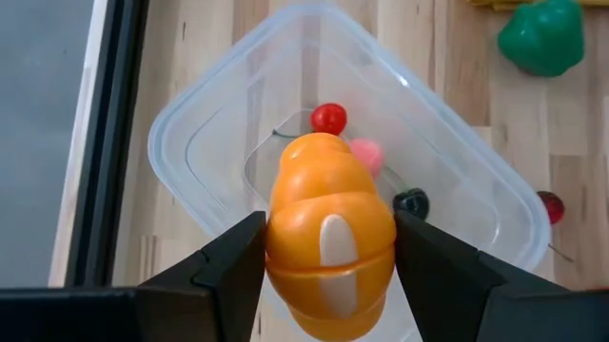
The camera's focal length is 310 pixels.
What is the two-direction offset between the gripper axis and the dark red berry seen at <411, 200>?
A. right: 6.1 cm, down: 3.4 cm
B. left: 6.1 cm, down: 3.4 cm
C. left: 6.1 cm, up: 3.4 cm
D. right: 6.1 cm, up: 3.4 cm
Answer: A
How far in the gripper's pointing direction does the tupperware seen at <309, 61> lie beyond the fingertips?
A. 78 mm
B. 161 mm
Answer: B
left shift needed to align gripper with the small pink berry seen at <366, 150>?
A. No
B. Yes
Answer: A
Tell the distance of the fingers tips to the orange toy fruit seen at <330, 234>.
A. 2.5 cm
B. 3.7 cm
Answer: A
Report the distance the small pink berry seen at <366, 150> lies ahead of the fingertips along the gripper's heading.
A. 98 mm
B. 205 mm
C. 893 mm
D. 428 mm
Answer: A
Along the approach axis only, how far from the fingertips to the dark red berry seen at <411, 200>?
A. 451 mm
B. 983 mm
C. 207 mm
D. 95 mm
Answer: D
